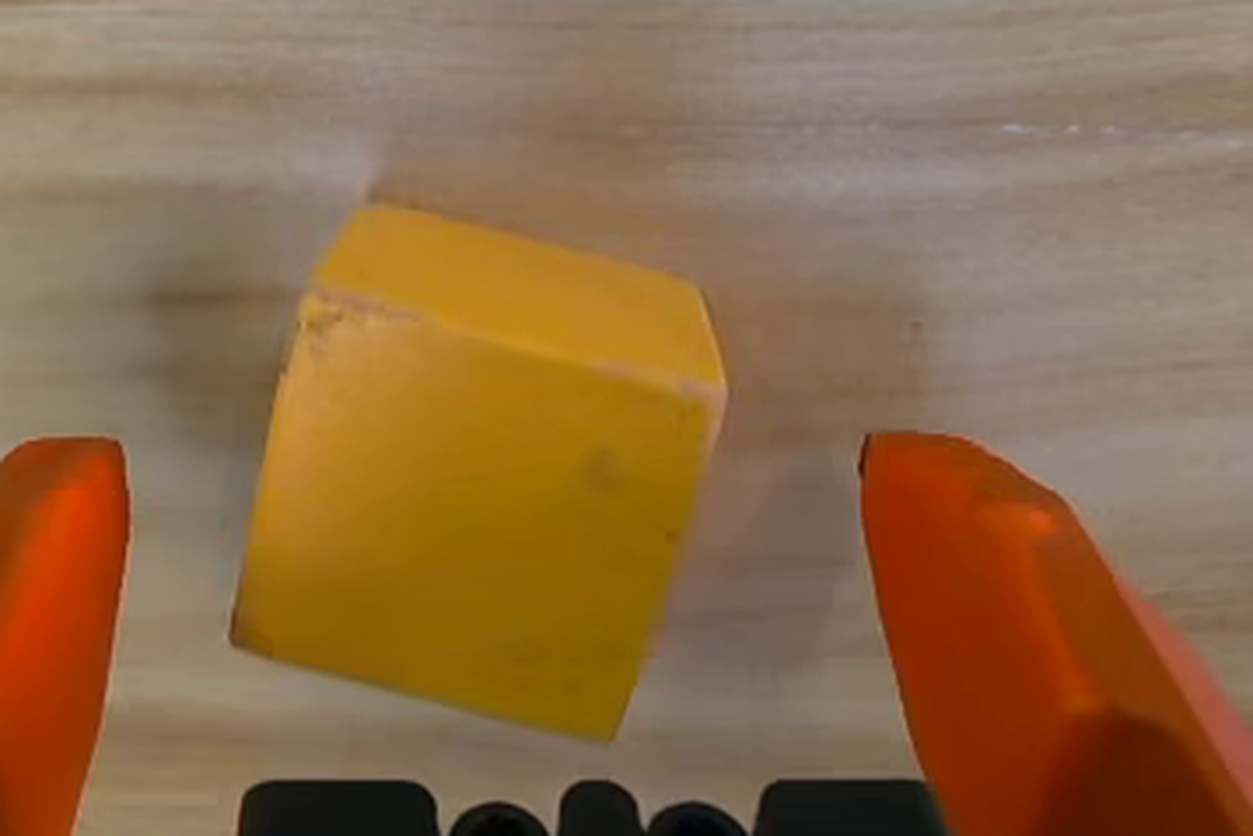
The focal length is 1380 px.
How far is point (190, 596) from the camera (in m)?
0.18
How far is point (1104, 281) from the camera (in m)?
0.15
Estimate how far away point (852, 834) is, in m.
0.08
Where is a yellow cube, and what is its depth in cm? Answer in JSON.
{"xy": [484, 470], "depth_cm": 12.7}
